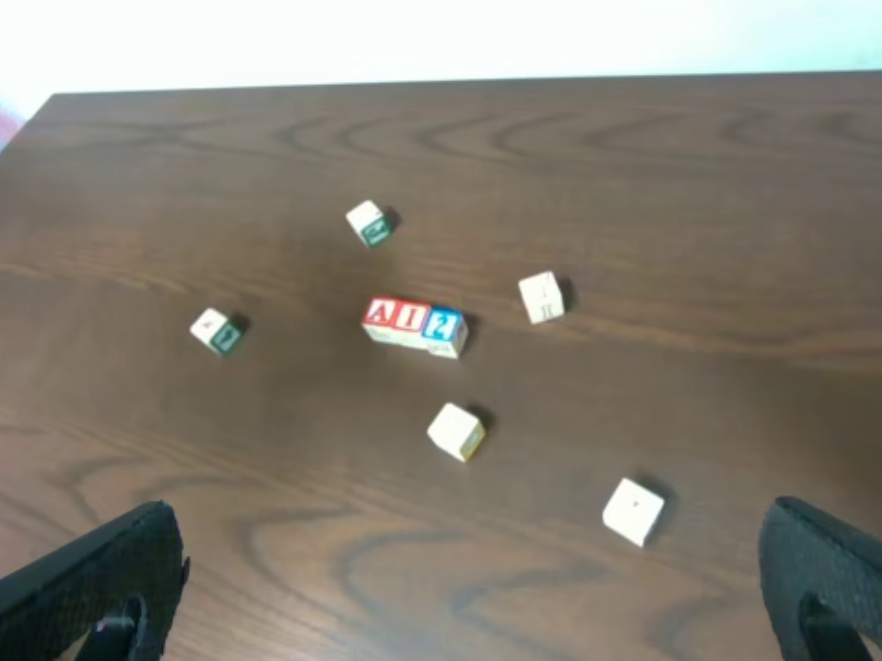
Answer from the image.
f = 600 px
Q: In which direction and by how much should the end effector translate sideways to align with the cube @ (456, 432)?
A: Left 0.2 inches.
Q: What forward distance along the tool axis separates the fingertips from the cube @ (456, 432)?
A: About 12.5 inches.
